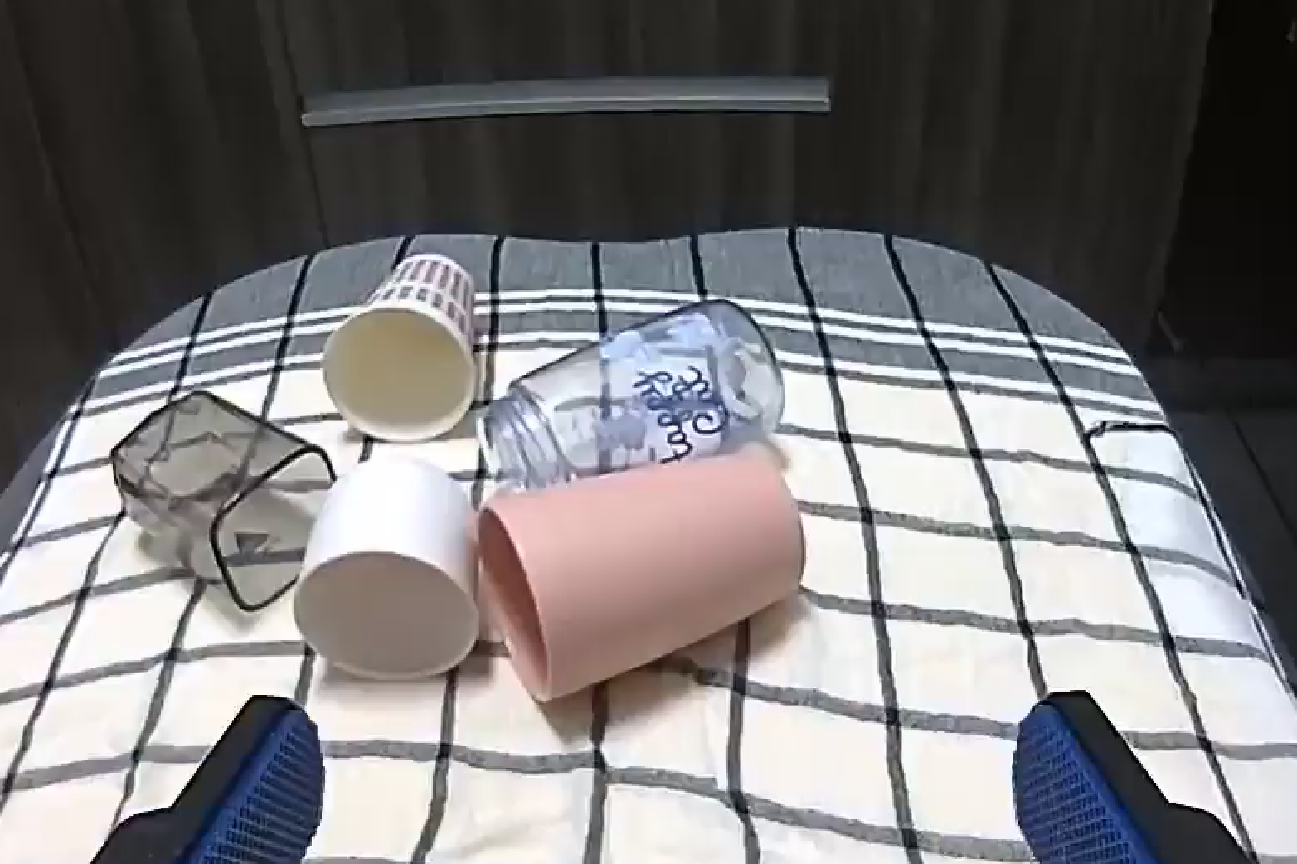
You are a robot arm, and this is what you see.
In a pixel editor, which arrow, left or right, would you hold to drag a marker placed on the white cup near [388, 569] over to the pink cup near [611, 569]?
right

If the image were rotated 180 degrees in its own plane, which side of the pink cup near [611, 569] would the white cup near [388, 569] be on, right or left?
right

